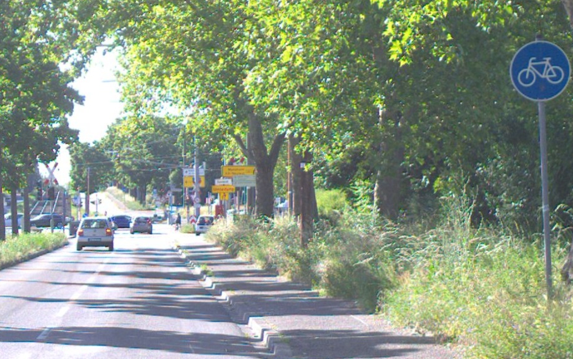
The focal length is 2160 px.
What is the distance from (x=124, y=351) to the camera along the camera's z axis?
932 inches

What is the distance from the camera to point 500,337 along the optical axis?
67.5 ft

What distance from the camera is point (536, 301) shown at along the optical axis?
21.1 m

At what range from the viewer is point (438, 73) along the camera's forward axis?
3555 cm

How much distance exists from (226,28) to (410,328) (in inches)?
709

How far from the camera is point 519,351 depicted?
64.6ft

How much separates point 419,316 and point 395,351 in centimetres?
274

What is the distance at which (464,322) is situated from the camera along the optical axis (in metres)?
23.1

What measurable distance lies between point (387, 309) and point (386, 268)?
0.61 metres

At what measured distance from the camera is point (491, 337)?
793 inches

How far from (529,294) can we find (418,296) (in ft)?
17.8

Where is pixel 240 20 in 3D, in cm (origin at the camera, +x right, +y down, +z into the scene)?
(-86, -297, 4086)

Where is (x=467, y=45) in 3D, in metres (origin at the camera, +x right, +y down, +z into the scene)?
(2.95, -2.18, 35.63)

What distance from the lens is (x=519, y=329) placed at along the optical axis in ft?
65.4

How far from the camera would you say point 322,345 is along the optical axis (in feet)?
80.0

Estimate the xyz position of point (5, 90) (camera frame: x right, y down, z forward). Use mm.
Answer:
(-8182, -2598, 62894)
